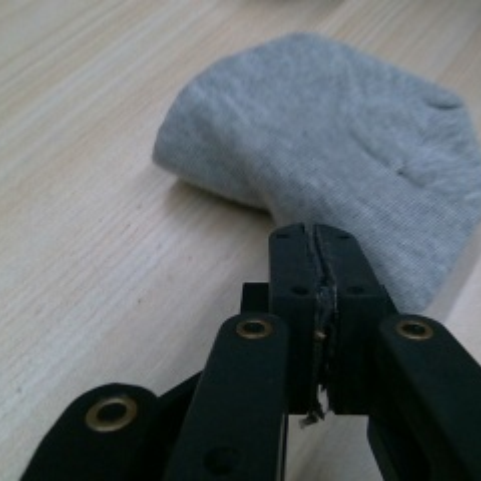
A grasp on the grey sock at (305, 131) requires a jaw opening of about 7 cm.
